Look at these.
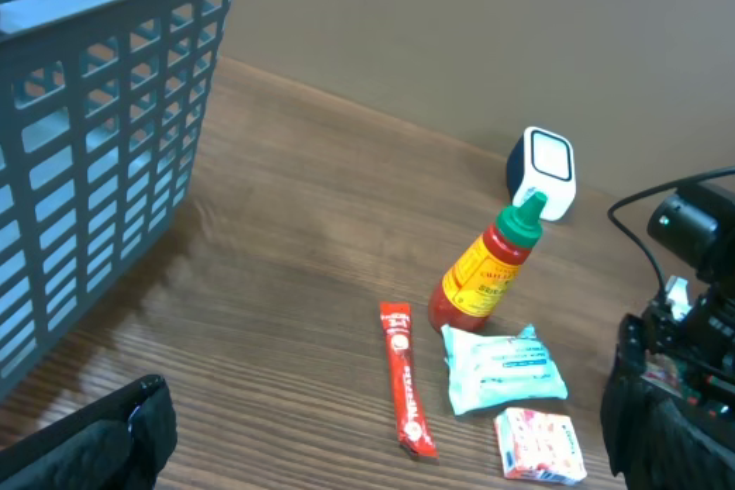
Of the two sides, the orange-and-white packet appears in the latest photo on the right.
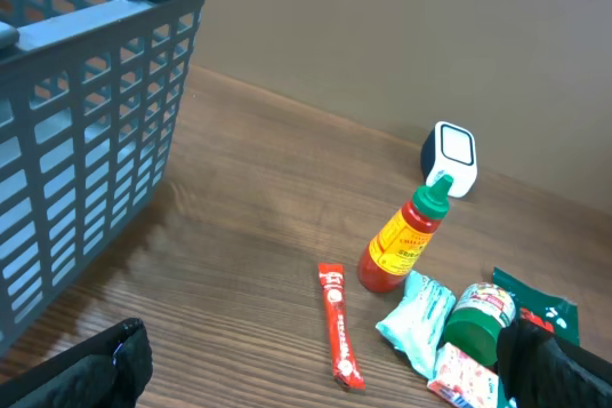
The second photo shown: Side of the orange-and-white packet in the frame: right.
